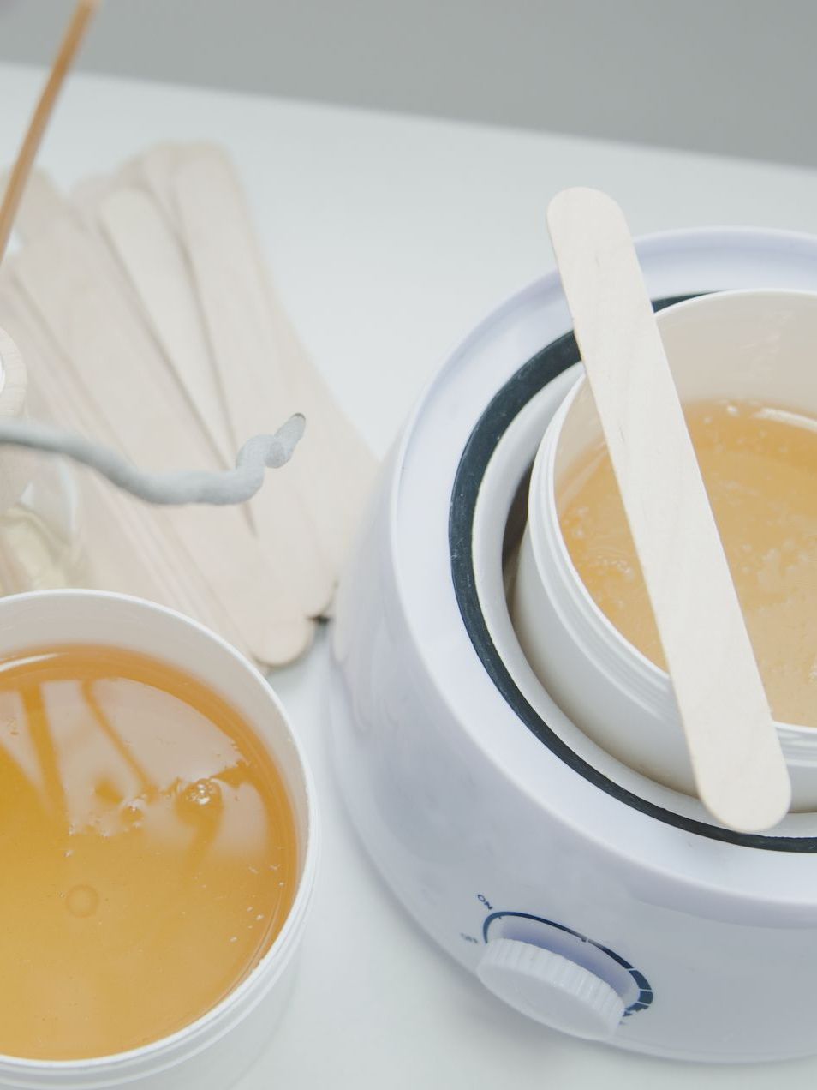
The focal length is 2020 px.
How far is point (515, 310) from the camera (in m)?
0.48
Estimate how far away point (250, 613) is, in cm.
54.7
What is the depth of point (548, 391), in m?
0.47
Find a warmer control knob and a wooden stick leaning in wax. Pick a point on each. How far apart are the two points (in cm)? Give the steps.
Warmer control knob: pixel (550, 989), depth ≈ 45.3 cm
Wooden stick leaning in wax: pixel (670, 516), depth ≈ 41.8 cm
Difference across the image ≈ 10.8 cm
Depth difference = 45.3 − 41.8 = 3.5 cm
Total distance = √(difference across the image² + depth difference²) = √(10.8² + 3.5²) = 11.4 cm
